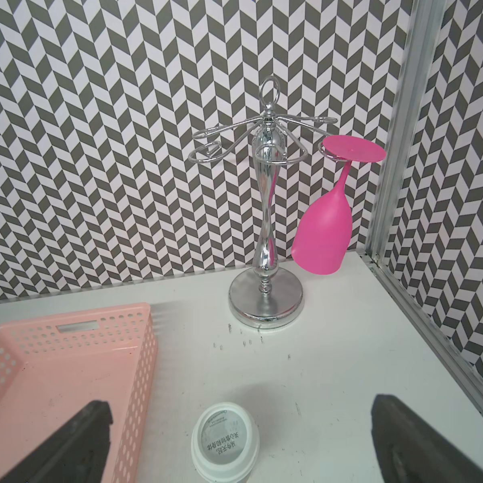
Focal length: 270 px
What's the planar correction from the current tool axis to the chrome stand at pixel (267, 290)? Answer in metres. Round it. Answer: Right 0.08 m and down 0.20 m
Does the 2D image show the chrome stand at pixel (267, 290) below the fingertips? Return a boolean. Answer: False
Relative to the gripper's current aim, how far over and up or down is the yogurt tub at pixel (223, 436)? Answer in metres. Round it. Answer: Left 0.00 m and down 0.22 m
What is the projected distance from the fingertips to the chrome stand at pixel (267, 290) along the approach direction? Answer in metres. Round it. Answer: 0.37 m
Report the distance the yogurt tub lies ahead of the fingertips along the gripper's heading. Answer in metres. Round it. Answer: 0.12 m
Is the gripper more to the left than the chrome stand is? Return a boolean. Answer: True
